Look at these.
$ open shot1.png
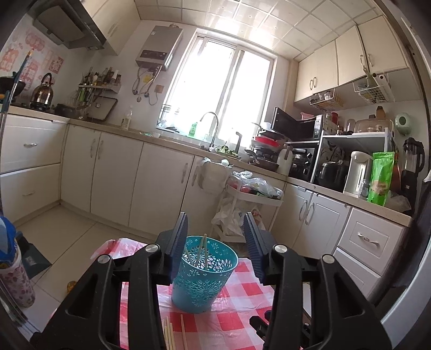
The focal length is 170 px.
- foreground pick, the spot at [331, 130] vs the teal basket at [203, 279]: the teal basket at [203, 279]
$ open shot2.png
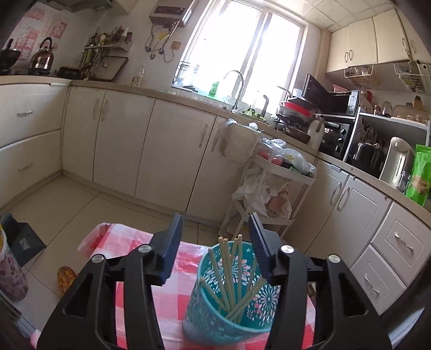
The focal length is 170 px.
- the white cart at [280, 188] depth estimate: 77.7 cm
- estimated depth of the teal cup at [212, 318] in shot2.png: 11.0 cm
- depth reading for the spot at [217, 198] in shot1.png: 119.0 cm
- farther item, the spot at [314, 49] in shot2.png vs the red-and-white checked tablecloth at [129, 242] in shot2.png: the spot at [314, 49] in shot2.png
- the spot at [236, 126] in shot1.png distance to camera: 180.0 cm
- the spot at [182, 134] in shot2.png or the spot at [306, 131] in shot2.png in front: the spot at [182, 134] in shot2.png
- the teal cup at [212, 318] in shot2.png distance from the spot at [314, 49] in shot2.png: 217.1 cm
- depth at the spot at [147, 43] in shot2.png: 110.2 cm
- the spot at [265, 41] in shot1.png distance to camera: 149.6 cm
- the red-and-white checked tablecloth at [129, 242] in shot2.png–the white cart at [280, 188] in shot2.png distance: 69.6 cm
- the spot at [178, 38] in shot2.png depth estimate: 113.7 cm
